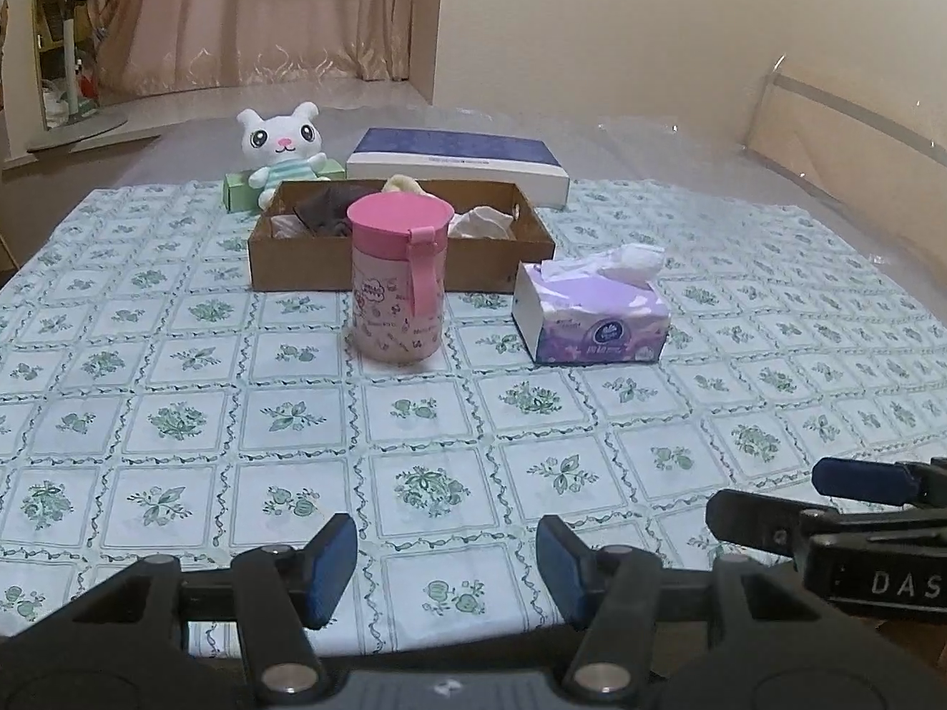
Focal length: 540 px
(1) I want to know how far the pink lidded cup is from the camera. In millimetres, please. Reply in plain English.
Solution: The distance between the lens and the pink lidded cup is 441 millimetres.
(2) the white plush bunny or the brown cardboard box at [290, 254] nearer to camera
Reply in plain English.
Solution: Weighing the white plush bunny against the brown cardboard box at [290, 254] for camera distance, the nearer is the brown cardboard box.
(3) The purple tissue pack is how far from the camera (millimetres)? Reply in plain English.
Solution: The picture puts the purple tissue pack at a depth of 475 millimetres.
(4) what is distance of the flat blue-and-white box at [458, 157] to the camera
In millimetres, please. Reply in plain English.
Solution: The camera sees the flat blue-and-white box at [458, 157] at a depth of 831 millimetres.
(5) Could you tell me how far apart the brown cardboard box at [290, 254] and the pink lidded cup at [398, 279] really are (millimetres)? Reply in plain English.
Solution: A straight line from the brown cardboard box at [290, 254] to the pink lidded cup would be 173 millimetres long.
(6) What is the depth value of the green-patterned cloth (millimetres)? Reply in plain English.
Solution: Seen from the camera, the green-patterned cloth lies at a depth of 405 millimetres.
